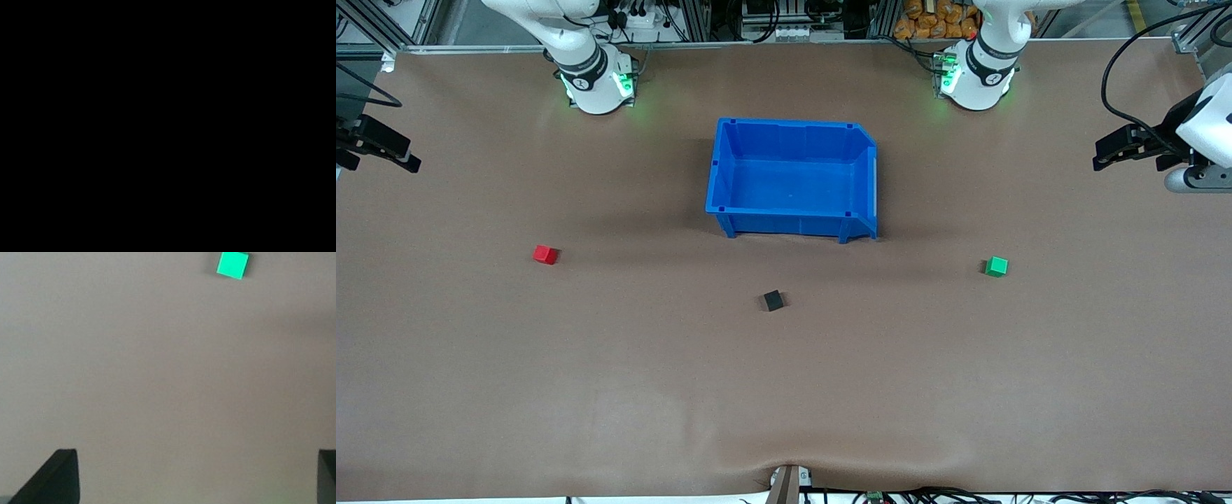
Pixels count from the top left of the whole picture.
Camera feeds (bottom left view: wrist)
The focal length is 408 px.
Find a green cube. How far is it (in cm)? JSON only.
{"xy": [233, 264], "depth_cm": 54.9}
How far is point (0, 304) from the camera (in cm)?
60.4
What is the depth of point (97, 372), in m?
0.628
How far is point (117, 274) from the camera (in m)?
0.585
